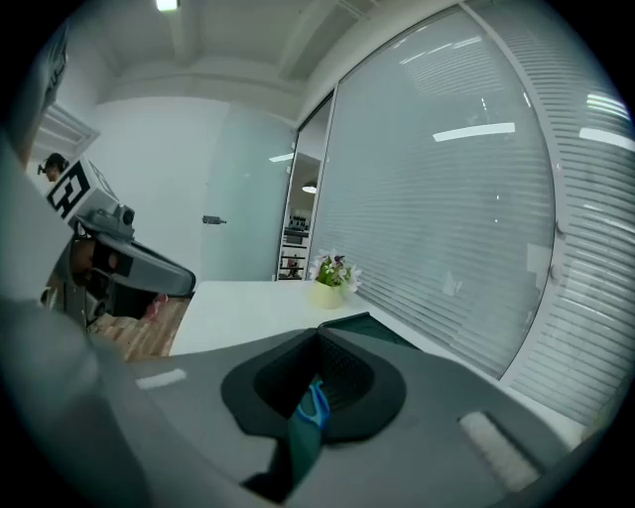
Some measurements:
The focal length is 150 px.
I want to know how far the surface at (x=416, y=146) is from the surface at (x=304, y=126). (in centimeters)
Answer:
182.0 cm
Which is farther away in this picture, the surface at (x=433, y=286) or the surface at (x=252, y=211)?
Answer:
the surface at (x=252, y=211)
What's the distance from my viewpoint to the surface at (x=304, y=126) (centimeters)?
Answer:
163.0 cm
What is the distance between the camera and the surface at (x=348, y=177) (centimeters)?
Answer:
78.8 cm
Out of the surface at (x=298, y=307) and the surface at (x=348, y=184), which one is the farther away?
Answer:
the surface at (x=348, y=184)
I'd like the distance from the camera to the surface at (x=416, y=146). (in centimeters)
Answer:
43.8 cm
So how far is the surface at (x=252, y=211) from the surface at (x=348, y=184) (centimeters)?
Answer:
130.5 cm
